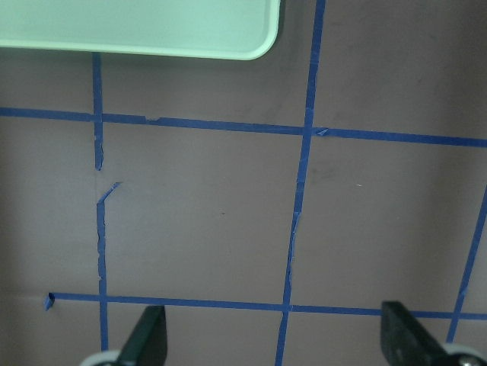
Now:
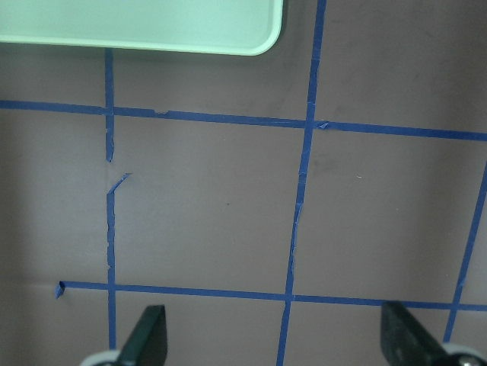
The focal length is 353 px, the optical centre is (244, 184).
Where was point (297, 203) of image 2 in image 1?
[295, 212]
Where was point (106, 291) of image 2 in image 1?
[98, 303]
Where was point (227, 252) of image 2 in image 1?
[223, 262]
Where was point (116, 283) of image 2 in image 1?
[107, 294]
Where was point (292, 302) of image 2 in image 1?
[290, 312]
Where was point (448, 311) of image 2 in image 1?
[449, 320]
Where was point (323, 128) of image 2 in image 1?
[321, 135]
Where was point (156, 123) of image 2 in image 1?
[147, 130]
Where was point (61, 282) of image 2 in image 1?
[50, 294]
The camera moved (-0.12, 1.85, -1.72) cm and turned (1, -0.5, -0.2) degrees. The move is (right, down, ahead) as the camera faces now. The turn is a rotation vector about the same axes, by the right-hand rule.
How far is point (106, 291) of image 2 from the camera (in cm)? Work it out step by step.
Same point in image 1: (98, 303)
Lens distortion: small
With the camera's turn undone = (98, 303) rotated by (-1, 0.5, 0.2) degrees = (100, 309)
Parallax in y = 309 - 291 = 18 px
Pixels from centre = 309 - 184 = 125 px
Depth = (focal length · move down - pixels from centre · move ahead) / parallax = (353 · 1.85 - 125 · (-1.72)) / 18 = (653.05 - (-215)) / 18 = 868.05 / 18 = 48.2 cm
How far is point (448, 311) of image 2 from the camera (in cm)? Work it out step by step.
Same point in image 1: (449, 320)
Lens distortion: small
With the camera's turn undone = (449, 320) rotated by (-1, 0.5, 0.2) degrees = (454, 329)
Parallax in y = 329 - 311 = 18 px
Pixels from centre = 329 - 184 = 145 px
Depth = (focal length · move down - pixels from centre · move ahead) / parallax = (353 · 1.85 - 145 · (-1.72)) / 18 = (653.05 - (-249.4)) / 18 = 902.45 / 18 = 50.1 cm
